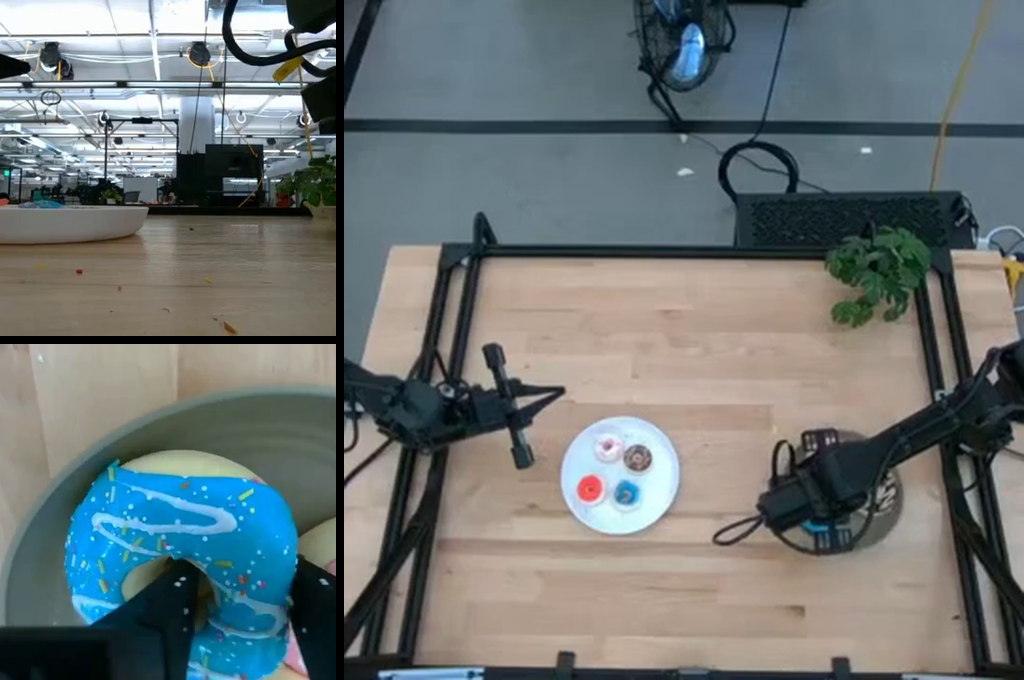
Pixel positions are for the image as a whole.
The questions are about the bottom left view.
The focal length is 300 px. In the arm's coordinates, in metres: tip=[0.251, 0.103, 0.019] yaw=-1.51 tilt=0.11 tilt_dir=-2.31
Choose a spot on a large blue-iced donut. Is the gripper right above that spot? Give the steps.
Large blue-iced donut: at (182, 521)
Where the gripper would land: (241, 563)
Error right in the picture ≈ -0.020 m
Error up in the picture ≈ 0.025 m
Picture right, in the arm's axes = (cos(yaw), sin(yaw)) = (cos(-1.51), sin(-1.51)) = (0.061, -0.998)
Picture up, in the arm's axes = (-sin(yaw), cos(yaw)) = (0.998, 0.061)
Move = error right × picture right + error up × picture up = -0.020 × (0.061, -0.998) + 0.025 × (0.998, 0.061) = (0.024, 0.021) m
Target = tip + move = (0.251, 0.103) + (0.024, 0.021) = (0.275, 0.124) m
Length of the move = √(0.024² + 0.021²) = 0.032 m
Lined up (within 0.02 m)? 0.032 ≥ 0.02, so no
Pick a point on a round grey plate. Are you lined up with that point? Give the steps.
Round grey plate: at (303, 447)
Where the gripper would land: (241, 563)
Error right in the picture ≈ 0.027 m
Error up in the picture ≈ 0.037 m
Picture right, in the arm's axes = (cos(yaw), sin(yaw)) = (cos(-1.51), sin(-1.51)) = (0.061, -0.998)
Picture up, in the arm's axes = (-sin(yaw), cos(yaw)) = (0.998, 0.061)
Move = error right × picture right + error up × picture up = 0.027 × (0.061, -0.998) + 0.037 × (0.998, 0.061) = (0.039, -0.025) m
Target = tip + move = (0.251, 0.103) + (0.039, -0.025) = (0.290, 0.078) m
Length of the move = √(0.039² + (-0.025)²) = 0.046 m
Lined up (within 0.02 m)? 0.046 ≥ 0.02, so no
